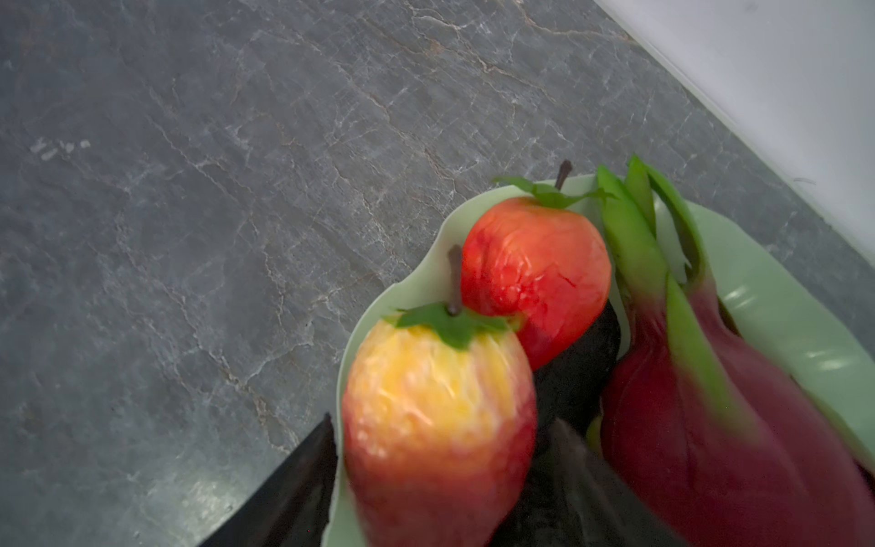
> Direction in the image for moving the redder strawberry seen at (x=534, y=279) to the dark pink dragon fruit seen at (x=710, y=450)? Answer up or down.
down
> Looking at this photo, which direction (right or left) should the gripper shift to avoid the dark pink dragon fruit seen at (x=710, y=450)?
left
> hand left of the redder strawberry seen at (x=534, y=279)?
yep
